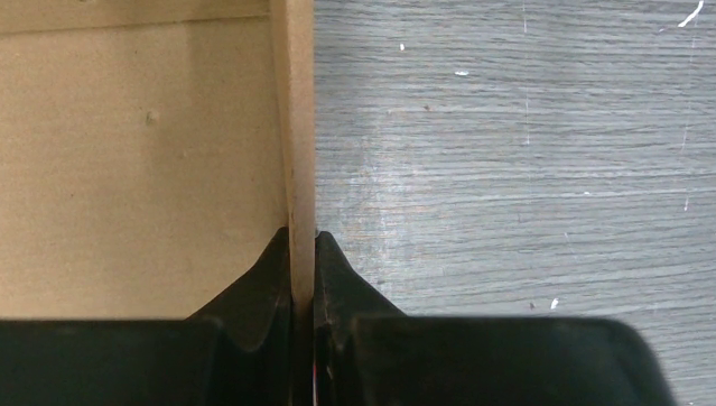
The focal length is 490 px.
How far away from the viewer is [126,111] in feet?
0.43

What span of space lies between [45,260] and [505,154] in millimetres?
149

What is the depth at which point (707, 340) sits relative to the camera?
0.684 feet

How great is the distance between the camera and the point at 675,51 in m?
0.18

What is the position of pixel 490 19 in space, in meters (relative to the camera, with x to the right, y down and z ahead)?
(0.042, -0.059, 0.159)

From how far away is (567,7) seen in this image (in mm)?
165

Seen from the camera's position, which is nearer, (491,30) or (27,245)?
(27,245)

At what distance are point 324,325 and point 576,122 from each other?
0.440ft

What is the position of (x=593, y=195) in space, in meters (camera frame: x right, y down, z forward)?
(0.084, -0.003, 0.181)

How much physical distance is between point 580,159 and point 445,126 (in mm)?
53

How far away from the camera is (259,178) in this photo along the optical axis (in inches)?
5.69

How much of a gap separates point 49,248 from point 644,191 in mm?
202

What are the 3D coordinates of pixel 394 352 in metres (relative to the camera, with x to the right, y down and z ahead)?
(0.002, 0.010, 0.033)

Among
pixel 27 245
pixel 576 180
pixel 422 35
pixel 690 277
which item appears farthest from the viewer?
pixel 690 277

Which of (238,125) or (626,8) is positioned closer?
(238,125)

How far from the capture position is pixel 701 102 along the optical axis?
0.612 feet

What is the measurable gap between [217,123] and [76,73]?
1.62 inches

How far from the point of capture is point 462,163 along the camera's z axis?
0.542 feet

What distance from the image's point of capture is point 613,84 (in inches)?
6.90

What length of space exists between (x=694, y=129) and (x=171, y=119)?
0.18 meters

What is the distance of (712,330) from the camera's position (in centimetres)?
20.8

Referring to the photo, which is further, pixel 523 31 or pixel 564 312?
pixel 564 312

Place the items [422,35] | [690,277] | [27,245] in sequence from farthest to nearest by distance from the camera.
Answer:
[690,277] > [422,35] > [27,245]
